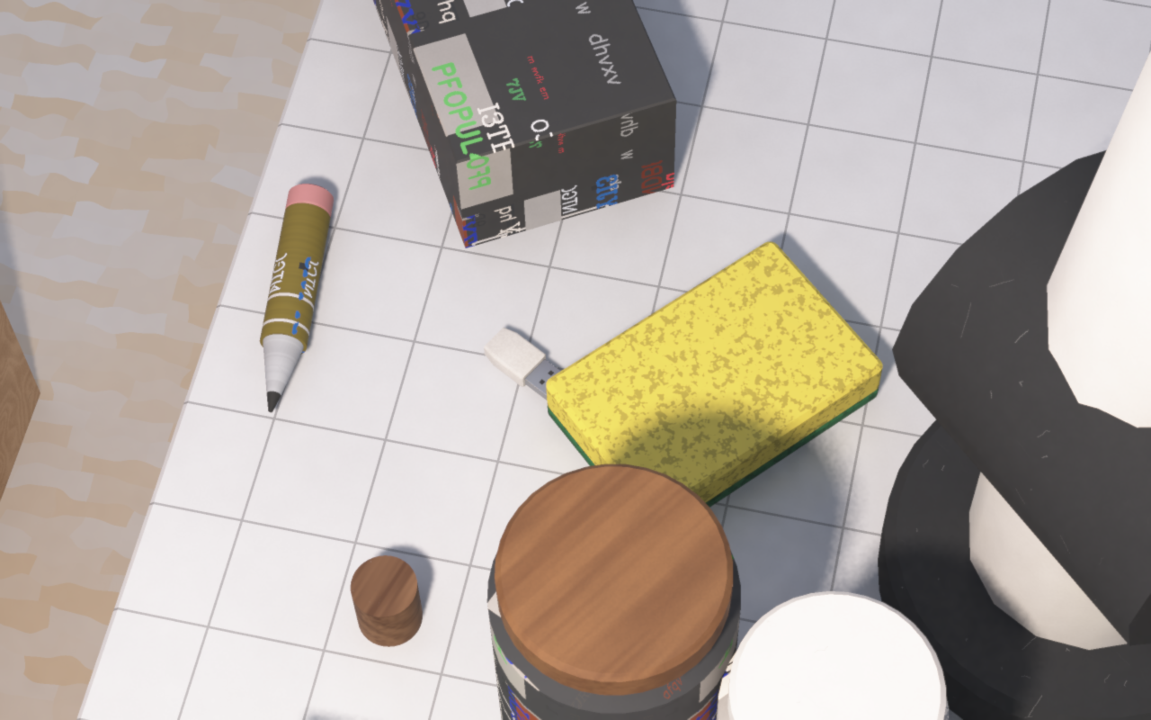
Looking at the USB stick at (520, 361) and the jar at (612, 600), the one further back is the USB stick.
Looking at the spot at pixel (682, 621) and the marker at (294, 284), the one further back is the marker at (294, 284).
Looking at the spot at pixel (1018, 129) and the spot at pixel (556, 694), the one further back is the spot at pixel (1018, 129).
Looking at the spot at pixel (813, 622) and the spot at pixel (664, 185), the one further back is the spot at pixel (664, 185).
The distance from the camera to the sponge at (718, 379) comes out to ninety-four centimetres.
The distance from the camera to the spot at pixel (912, 610) comes out to eighty-nine centimetres.
Looking through the camera, the spot at pixel (121, 590) is about ninety-three centimetres away.
The Euclidean distance from the spot at pixel (664, 185) to the spot at pixel (121, 590) measures twenty-seven centimetres.
